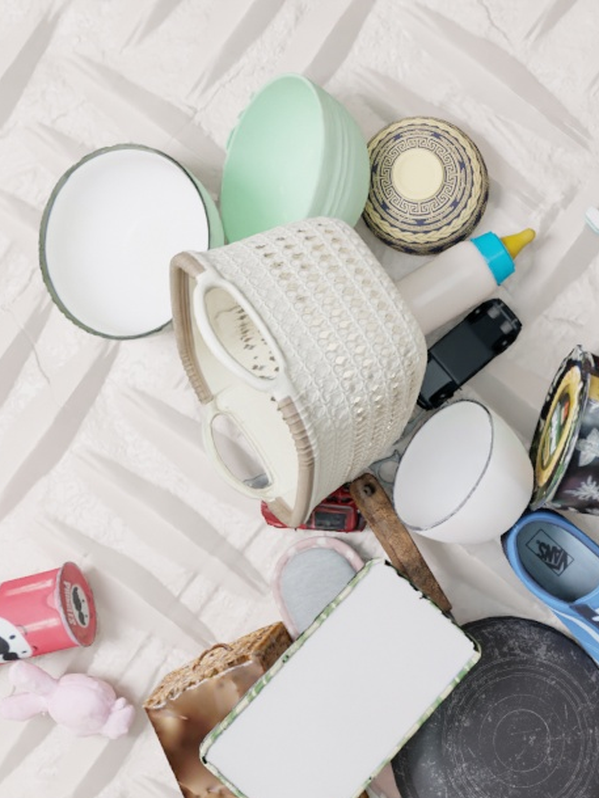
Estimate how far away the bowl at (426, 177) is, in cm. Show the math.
Edge pixels: (425, 116), (425, 256)
Actual size ≈ 11.3 cm
Apparent size = 256 − 116 = 140 px
Focal length ≈ 1200 px
Distance from the camera = focal length × actual size / apparent size = 1200 × 11.3 / 140 = 96.9 cm
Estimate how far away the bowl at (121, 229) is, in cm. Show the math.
Edge pixels: (128, 143), (128, 340)
Actual size ≈ 15.9 cm
Apparent size = 340 − 143 = 197 px
Distance from the camera = focal length × actual size / apparent size = 1200 × 15.9 / 197 = 96.9 cm
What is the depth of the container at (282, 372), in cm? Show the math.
Edge pixels: (224, 245), (304, 522)
Actual size ≈ 21.6 cm
Apparent size = √((304 − 224)² + (522 − 245)²) = 288 px
Distance from the camera = focal length × actual size / apparent size = 1200 × 21.6 / 288 = 90.0 cm
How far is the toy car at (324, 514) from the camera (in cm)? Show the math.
Edge pixels: (267, 524), (356, 505)
Actual size ≈ 7.6 cm
Apparent size = √((356 − 267)² + (524 − 505)²) = 91 px
Distance from the camera = focal length × actual size / apparent size = 1200 × 7.6 / 91 = 100.2 cm
